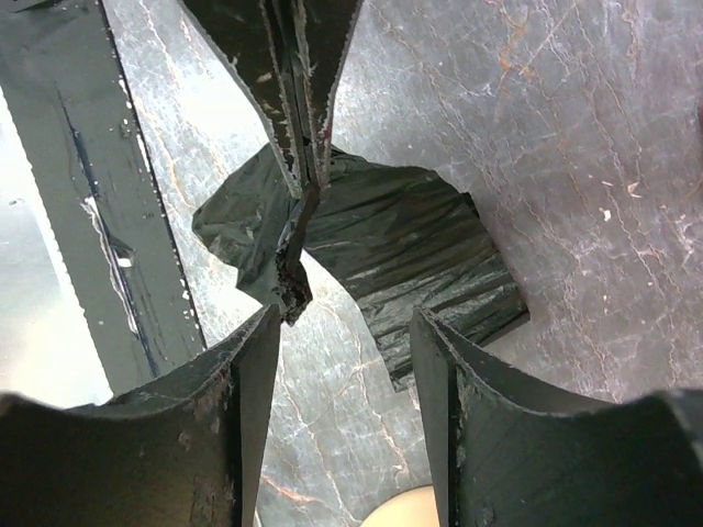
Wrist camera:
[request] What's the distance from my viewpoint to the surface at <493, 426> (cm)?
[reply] 6.8cm
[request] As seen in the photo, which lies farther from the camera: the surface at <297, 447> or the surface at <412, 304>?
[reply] The surface at <297, 447>
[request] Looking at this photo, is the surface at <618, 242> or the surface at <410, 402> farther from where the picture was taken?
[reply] The surface at <410, 402>
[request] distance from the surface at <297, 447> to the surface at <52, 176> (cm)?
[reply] 33.7cm
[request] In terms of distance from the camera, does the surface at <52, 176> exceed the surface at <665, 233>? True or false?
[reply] True
